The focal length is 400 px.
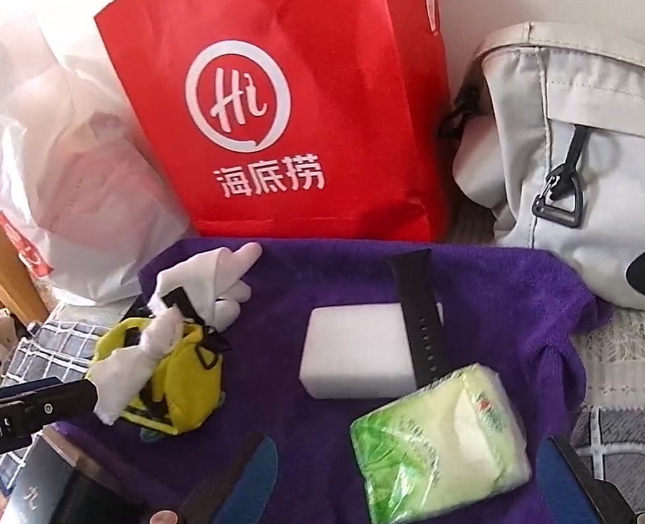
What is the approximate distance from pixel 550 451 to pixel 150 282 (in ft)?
1.12

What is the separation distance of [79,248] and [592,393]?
1.398ft

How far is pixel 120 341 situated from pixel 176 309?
58 mm

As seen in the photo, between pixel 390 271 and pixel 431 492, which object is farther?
pixel 390 271

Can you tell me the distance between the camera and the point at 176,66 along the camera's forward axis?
0.26 meters

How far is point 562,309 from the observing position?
0.617ft

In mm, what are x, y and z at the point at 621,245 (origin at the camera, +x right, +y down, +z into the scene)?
(172, -17, 190)

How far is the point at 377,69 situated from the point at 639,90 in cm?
14.7

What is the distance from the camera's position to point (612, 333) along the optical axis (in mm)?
207

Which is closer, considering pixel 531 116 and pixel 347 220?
pixel 531 116

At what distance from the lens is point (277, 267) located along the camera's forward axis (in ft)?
1.07

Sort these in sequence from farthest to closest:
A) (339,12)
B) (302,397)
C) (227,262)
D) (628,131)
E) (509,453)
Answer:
(227,262) → (302,397) → (339,12) → (628,131) → (509,453)

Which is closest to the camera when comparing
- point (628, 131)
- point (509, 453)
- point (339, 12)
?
point (509, 453)

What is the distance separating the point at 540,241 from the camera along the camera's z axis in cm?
22.6

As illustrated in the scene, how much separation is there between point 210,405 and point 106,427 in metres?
0.11

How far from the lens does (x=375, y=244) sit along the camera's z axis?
0.28 m

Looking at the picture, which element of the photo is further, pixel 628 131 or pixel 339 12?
pixel 339 12

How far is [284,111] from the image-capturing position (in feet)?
0.83

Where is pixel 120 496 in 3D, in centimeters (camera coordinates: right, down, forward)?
(-13.4, 13.3, 19.6)

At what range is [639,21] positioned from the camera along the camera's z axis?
0.666 feet

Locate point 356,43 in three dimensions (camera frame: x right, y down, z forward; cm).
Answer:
(1.3, -12.6, 20.7)

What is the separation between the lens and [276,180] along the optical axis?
29.3 centimetres

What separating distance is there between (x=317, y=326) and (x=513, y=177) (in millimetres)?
155
